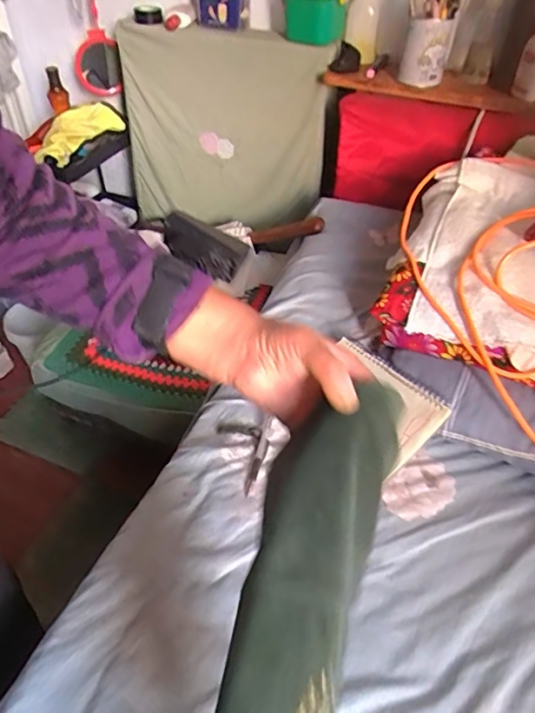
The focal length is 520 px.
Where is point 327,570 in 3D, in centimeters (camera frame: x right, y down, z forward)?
(3.3, 11.6, 28.0)

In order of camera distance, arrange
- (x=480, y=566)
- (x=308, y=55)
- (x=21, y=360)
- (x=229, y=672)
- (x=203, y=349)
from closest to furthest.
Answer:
(x=229, y=672) → (x=203, y=349) → (x=480, y=566) → (x=308, y=55) → (x=21, y=360)

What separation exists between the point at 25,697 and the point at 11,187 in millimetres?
466

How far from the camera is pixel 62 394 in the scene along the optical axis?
105.5 cm

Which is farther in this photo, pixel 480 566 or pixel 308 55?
pixel 308 55

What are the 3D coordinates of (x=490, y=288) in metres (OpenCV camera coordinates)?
(0.288, -0.088, 0.667)

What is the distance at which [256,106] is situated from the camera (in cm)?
115.8

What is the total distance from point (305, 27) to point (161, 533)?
98.2cm

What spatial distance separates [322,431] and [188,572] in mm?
336

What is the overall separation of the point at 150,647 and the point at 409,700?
0.839 feet

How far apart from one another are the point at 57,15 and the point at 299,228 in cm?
91.1

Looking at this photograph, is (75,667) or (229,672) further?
(75,667)

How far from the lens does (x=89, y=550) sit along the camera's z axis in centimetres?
113.4

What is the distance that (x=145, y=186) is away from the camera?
1.358m

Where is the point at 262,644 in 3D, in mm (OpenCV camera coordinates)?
(-2, 139, 249)

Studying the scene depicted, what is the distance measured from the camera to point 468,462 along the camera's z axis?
679 millimetres

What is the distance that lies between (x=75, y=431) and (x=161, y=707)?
0.953 meters

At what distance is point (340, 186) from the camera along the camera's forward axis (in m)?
1.107

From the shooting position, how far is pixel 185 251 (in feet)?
1.310

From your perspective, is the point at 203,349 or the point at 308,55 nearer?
the point at 203,349

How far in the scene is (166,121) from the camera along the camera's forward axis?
1230 mm

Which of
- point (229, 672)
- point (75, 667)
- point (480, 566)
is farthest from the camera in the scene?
point (480, 566)

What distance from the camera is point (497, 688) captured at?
1.629 feet
